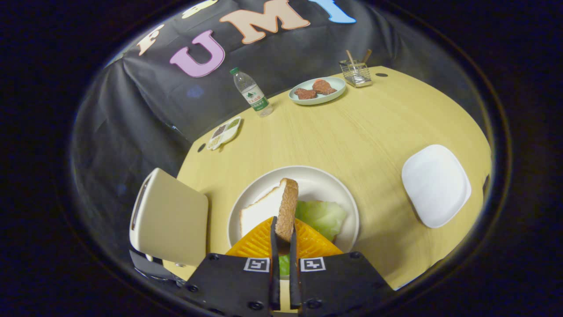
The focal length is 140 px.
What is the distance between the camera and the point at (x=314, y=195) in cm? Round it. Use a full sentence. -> From where the picture was taken, the point at (x=314, y=195) is about 22 centimeters away.
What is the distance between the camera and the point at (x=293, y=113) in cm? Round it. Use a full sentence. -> From where the picture was taken, the point at (x=293, y=113) is about 43 centimeters away.
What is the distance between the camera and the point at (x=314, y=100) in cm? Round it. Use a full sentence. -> From where the picture was taken, the point at (x=314, y=100) is about 38 centimeters away.
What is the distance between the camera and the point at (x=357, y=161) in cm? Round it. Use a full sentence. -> From where the picture was taken, the point at (x=357, y=161) is about 23 centimeters away.
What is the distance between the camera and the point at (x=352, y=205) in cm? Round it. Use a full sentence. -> From where the picture was taken, the point at (x=352, y=205) is about 17 centimeters away.
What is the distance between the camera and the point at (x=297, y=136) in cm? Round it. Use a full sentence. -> From where the picture was taken, the point at (x=297, y=136) is about 34 centimeters away.
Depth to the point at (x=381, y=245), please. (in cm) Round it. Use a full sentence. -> The camera's distance to the point at (x=381, y=245) comes out to 13 centimeters.
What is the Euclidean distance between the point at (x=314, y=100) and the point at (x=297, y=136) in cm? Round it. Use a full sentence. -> The actual distance between the point at (x=314, y=100) and the point at (x=297, y=136) is close to 16 centimeters.
